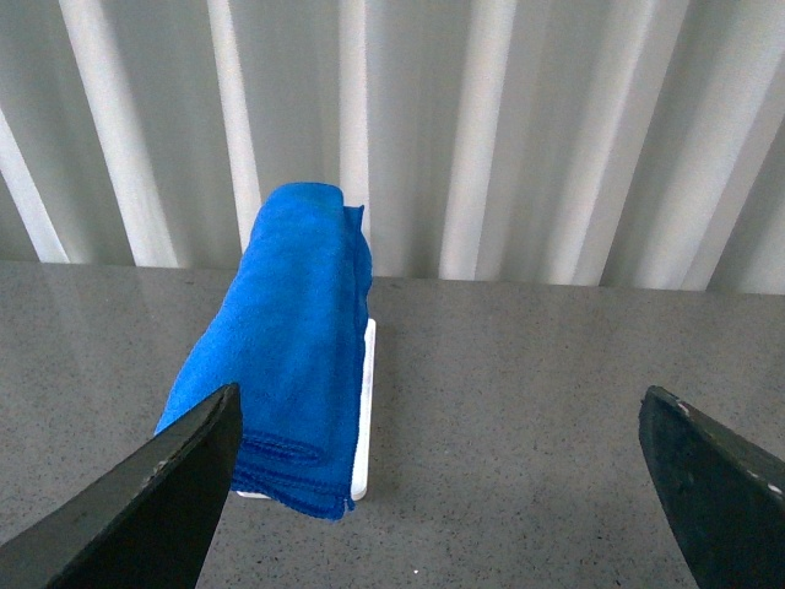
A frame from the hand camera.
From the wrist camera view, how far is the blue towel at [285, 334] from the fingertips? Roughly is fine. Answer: 25 cm.
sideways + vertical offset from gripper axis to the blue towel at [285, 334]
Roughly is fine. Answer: 8 cm left, 12 cm down.
